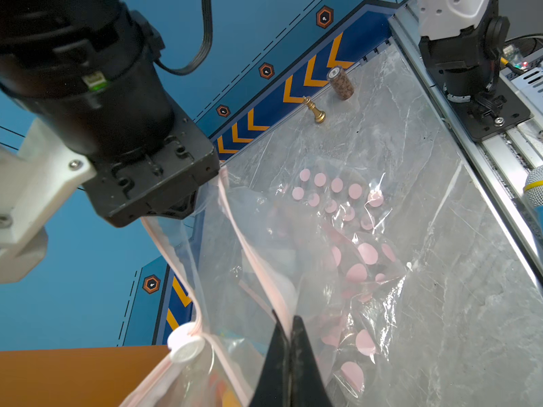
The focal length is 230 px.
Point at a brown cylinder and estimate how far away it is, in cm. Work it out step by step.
Location: (340, 82)
Endpoints: (332, 68), (349, 97)
Apparent size = sqrt((349 - 332)^2 + (97 - 68)^2) = 34 px
Actual size ≈ 7.6 cm
Depth = focal length * actual size / apparent size = 230 * 7.6 / 34 = 51.4 cm
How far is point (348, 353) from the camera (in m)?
0.356
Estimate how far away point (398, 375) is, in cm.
30.8
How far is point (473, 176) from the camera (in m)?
0.342
